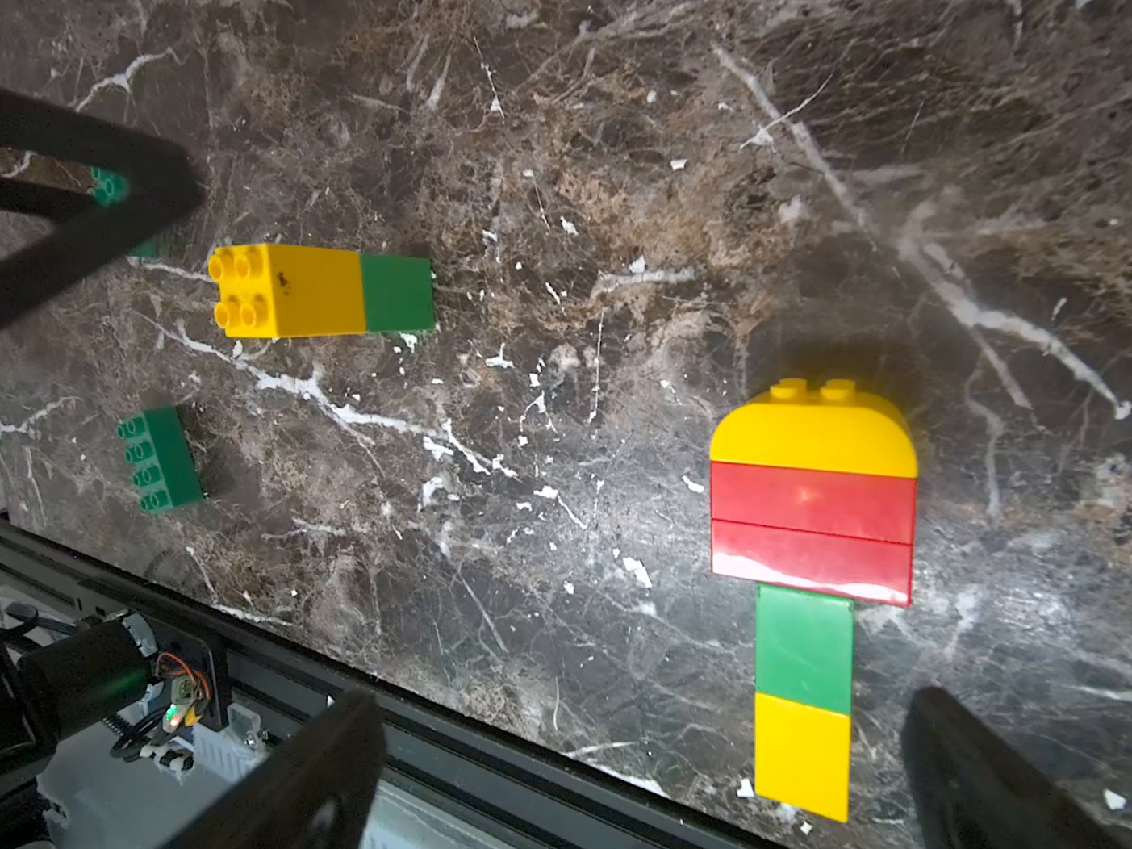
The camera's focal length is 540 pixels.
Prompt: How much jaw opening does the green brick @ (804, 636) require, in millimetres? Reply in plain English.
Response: roughly 32 mm

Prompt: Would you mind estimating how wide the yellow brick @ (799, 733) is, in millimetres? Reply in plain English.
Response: It's about 32 mm across.

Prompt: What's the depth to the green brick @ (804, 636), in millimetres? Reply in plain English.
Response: About 181 mm from the camera.

